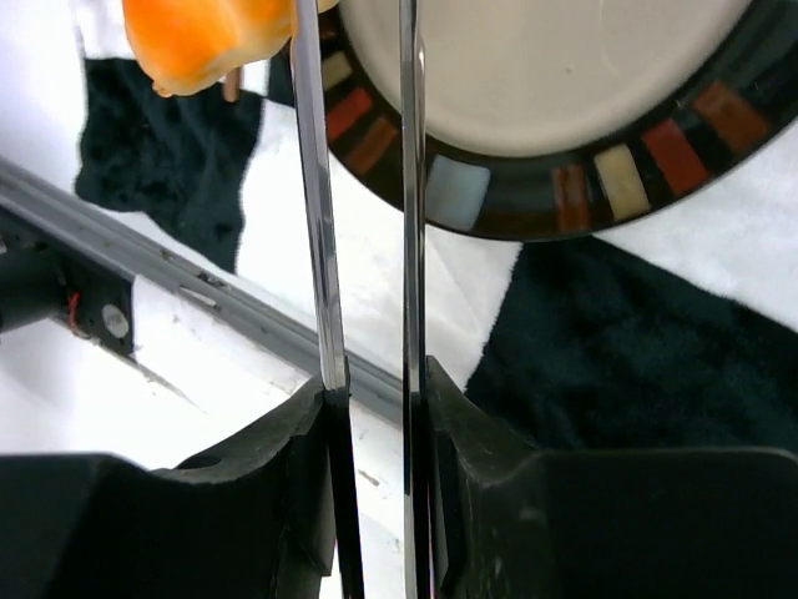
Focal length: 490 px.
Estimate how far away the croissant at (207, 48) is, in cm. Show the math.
Physical size ≈ 4.2 cm
Opposite edges: (132, 48), (281, 48)
Size in pixels = 281 − 132 = 149 px
Distance from the camera = focal length × physical size / size in pixels = 490 × 4.2 / 149 = 13.8 cm
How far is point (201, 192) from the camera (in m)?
0.293
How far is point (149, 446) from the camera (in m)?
0.478
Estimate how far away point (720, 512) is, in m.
0.031
